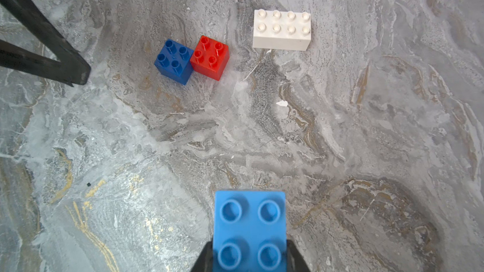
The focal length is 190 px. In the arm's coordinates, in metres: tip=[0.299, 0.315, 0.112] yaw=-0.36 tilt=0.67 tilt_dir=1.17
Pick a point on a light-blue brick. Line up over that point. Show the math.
Light-blue brick: at (249, 251)
Spot straight below the gripper: (251, 253)
Error right in the picture ≈ -0.002 m
Error up in the picture ≈ 0.005 m
Picture right, in the arm's axes = (cos(yaw), sin(yaw)) = (cos(-0.36), sin(-0.36)) = (0.936, -0.352)
Picture up, in the arm's axes = (-sin(yaw), cos(yaw)) = (0.352, 0.936)
Move = error right × picture right + error up × picture up = -0.002 × (0.936, -0.352) + 0.005 × (0.352, 0.936) = (0.000, 0.005) m
Target = tip + move = (0.299, 0.315) + (0.000, 0.005) = (0.299, 0.320) m
Distance to move = √(0.000² + 0.005²) = 0.005 m
Lined up already (within 0.02 m)? 0.005 < 0.02, so yes
